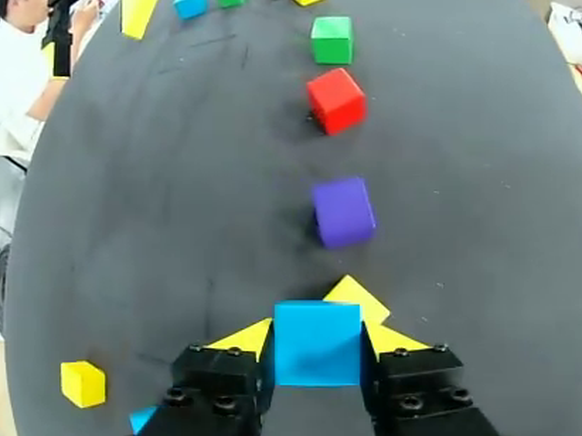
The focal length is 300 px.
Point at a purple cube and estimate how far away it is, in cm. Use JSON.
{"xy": [341, 211], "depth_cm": 16.4}
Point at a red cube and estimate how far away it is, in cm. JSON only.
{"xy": [336, 99], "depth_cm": 18.7}
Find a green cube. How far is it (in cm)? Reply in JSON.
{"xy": [330, 38], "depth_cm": 20.9}
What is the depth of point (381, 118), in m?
0.212
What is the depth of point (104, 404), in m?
0.171
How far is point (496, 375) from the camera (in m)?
0.147
